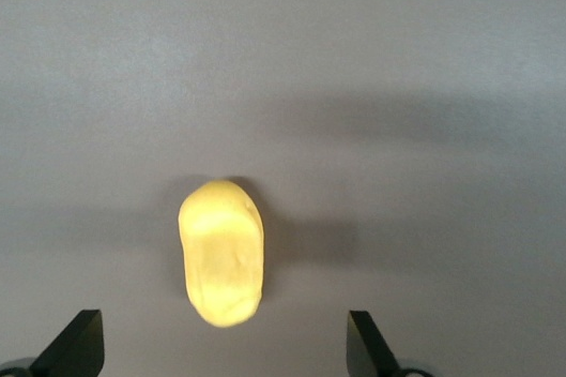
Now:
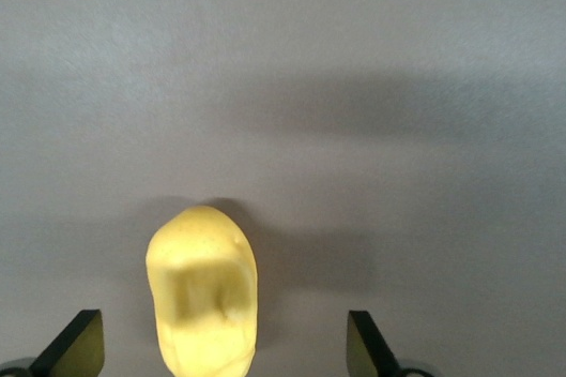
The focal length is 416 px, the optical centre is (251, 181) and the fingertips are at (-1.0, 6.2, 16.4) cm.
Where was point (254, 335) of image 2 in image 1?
[261, 279]
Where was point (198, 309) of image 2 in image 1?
[219, 256]
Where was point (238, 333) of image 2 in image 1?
[248, 276]
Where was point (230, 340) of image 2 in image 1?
[243, 280]
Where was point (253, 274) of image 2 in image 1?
[260, 233]
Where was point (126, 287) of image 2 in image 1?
[157, 248]
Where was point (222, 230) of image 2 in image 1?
[237, 197]
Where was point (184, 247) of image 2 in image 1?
[208, 210]
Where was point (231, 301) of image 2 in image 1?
[244, 252]
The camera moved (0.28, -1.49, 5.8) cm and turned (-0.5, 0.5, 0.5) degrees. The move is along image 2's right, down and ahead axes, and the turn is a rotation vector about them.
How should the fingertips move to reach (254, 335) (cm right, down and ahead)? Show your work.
Same point in image 1: (261, 279)
Lens distortion: small
With the camera's turn undone = (261, 279) rotated by (0.5, -0.5, -0.5) degrees = (258, 275)
Disparity in y = 275 - 335 = -60 px
Pixels from centre = 275 - 181 = 94 px
Depth = (focal length * move down - pixels from centre * move ahead) / disparity = (416 * (-1.49) - 94 * 5.8) / (-60) = (-619.84 - 545.2) / (-60) = -1165.04 / (-60) = 19.4 cm
Right of the camera = (x - centre x) * depth / focal length = (254 - 251) * 19.4 / 416 = 0.1 cm
Down from the camera = (y - centre y) * depth / focal length = (335 - 181) * 19.4 / 416 = 7.2 cm
From the fingertips = (right, down, depth) - fingertips = (0.1, 7.2, 19.4) - (-1.0, 6.2, 16.4) = (1.1, 1.0, 3.0) cm
Would closing now pinch that exact spot? no
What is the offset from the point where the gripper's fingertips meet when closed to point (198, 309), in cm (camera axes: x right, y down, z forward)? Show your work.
Same point in image 1: (219, 256)
Lens distortion: small
With the camera's turn undone = (219, 256) rotated by (0.5, -0.5, -0.5) degrees = (216, 253)
Disparity in y = 253 - 309 = -56 px
Pixels from centre = 253 - 181 = 72 px
Depth = (focal length * move down - pixels from centre * move ahead) / disparity = (416 * (-1.49) - 72 * 5.8) / (-56) = (-619.84 - 417.6) / (-56) = -1037.44 / (-56) = 18.5 cm
Right of the camera = (x - centre x) * depth / focal length = (198 - 251) * 18.5 / 416 = -2.4 cm
Down from the camera = (y - centre y) * depth / focal length = (309 - 181) * 18.5 / 416 = 5.7 cm
From the fingertips = (right, down, depth) - fingertips = (-2.4, 5.7, 18.5) - (-1.0, 6.2, 16.4) = (-1.4, -0.5, 2.1) cm
Would closing now pinch that exact spot? no
